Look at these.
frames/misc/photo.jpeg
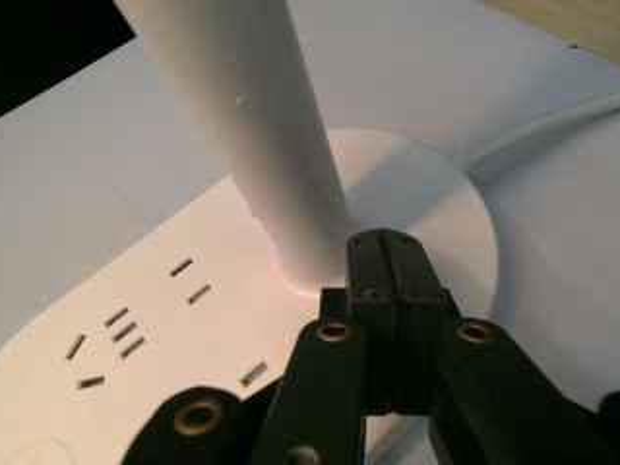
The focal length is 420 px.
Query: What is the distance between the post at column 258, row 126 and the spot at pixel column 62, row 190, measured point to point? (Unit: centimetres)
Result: 18.7 cm
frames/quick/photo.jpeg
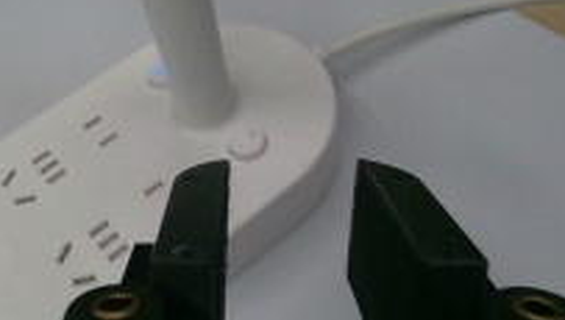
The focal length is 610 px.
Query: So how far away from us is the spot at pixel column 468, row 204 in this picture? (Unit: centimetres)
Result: 23.8 cm
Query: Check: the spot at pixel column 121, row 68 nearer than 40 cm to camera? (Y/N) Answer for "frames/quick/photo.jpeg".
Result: Y
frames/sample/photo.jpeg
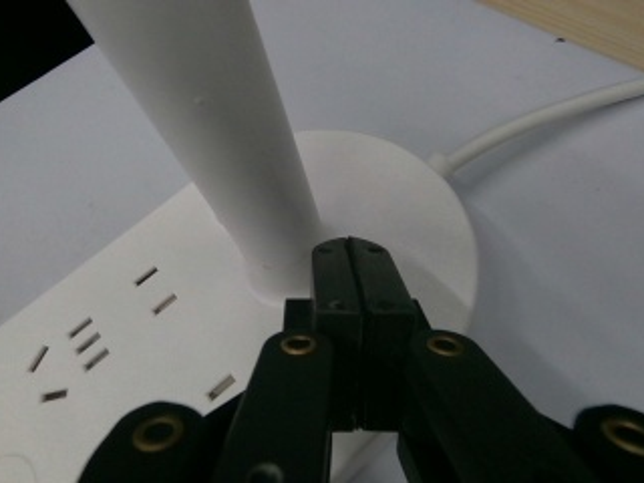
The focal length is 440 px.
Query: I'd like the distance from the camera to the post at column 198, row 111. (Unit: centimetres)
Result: 6.6 cm
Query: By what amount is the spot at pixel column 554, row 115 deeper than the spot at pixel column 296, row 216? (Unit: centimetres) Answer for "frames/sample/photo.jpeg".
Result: 7.3 cm
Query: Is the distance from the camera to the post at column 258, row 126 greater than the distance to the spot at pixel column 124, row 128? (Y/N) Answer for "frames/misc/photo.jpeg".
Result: N
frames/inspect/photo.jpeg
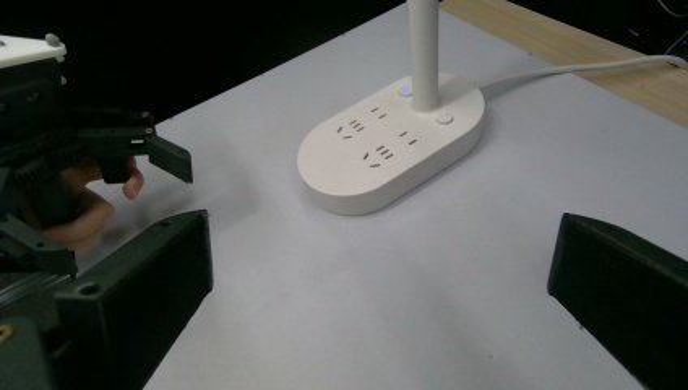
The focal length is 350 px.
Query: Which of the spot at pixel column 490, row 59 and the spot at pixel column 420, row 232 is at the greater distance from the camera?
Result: the spot at pixel column 490, row 59
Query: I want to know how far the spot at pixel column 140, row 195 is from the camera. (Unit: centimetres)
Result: 37.6 cm
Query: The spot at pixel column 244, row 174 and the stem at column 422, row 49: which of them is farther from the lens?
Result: the spot at pixel column 244, row 174
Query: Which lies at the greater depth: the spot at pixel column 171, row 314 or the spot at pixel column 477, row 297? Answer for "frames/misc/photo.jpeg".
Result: the spot at pixel column 171, row 314
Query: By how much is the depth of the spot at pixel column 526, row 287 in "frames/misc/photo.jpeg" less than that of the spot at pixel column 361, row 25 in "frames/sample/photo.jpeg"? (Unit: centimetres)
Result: 8.7 cm
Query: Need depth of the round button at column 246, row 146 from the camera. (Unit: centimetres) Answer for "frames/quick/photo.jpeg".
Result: 22.3 cm
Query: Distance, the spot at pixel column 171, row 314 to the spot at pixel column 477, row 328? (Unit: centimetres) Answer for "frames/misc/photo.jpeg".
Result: 9.4 cm
